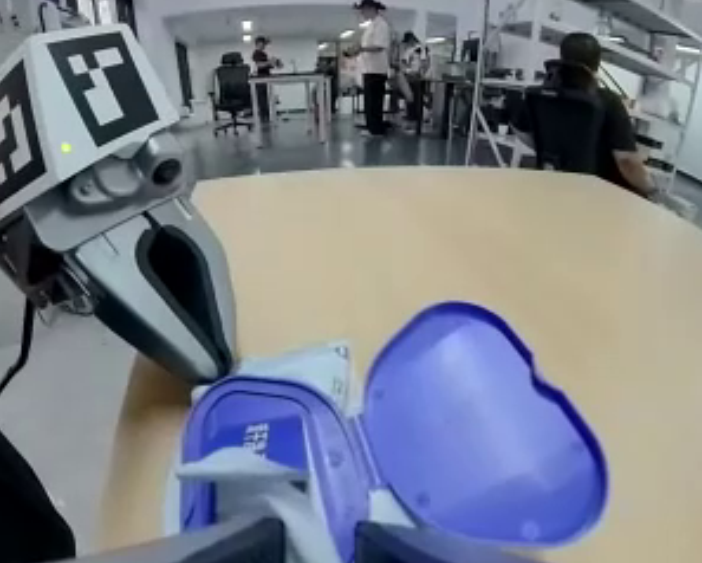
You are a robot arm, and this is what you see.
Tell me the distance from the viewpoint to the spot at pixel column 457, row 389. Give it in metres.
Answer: approximately 0.144 metres
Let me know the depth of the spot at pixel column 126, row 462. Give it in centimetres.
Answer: approximately 17.2 centimetres
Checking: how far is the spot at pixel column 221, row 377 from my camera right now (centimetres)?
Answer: approximately 19.8 centimetres
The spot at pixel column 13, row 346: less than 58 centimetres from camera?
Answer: nope
